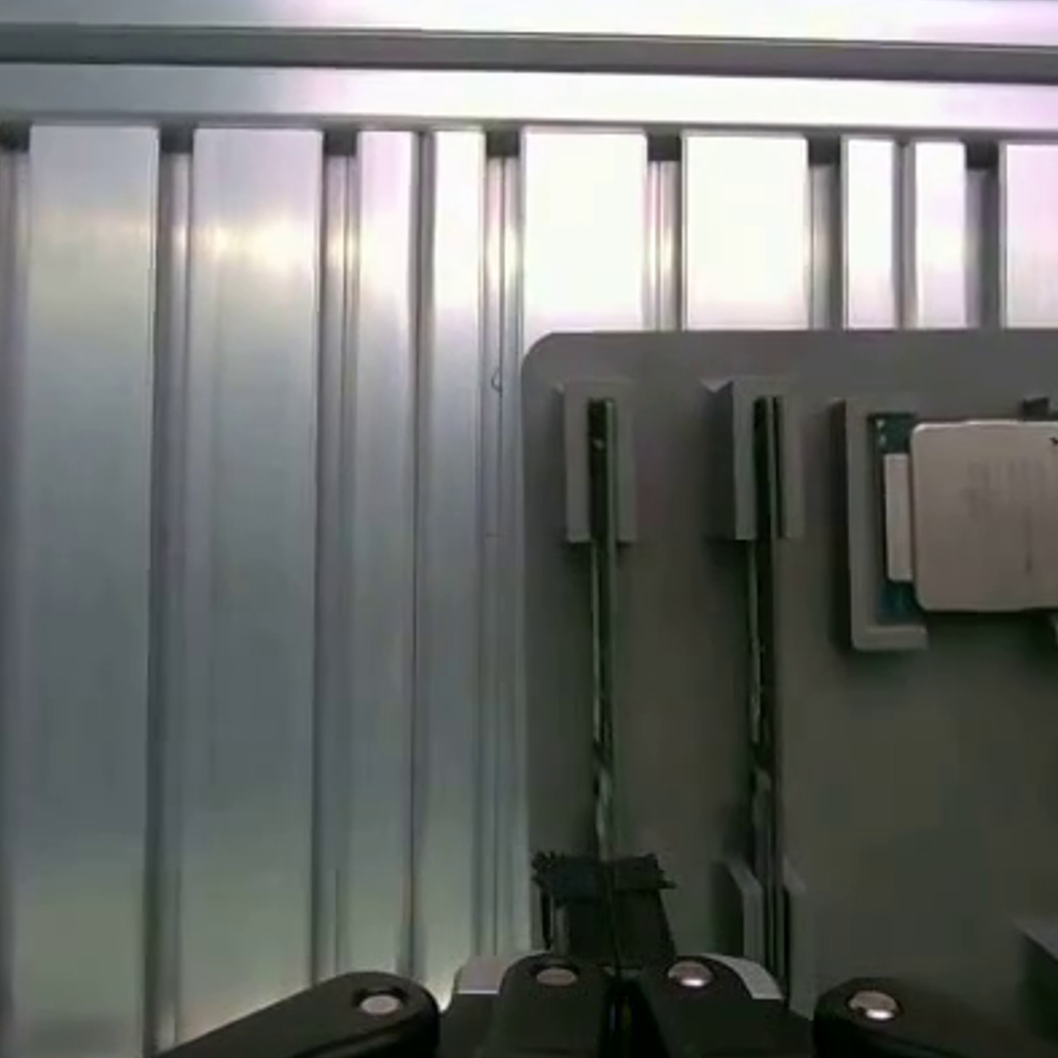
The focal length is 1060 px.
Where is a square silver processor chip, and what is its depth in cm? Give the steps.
Position in the image: (1000, 535)
Edge pixels: (990, 422), (990, 610)
Apparent size = 610 - 422 = 188 px
Physical size ≈ 4.2 cm
Depth = focal length * physical size / apparent size = 1060 * 4.2 / 188 = 23.7 cm
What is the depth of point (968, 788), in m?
0.248
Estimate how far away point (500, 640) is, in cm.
25.7
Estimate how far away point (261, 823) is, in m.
0.255
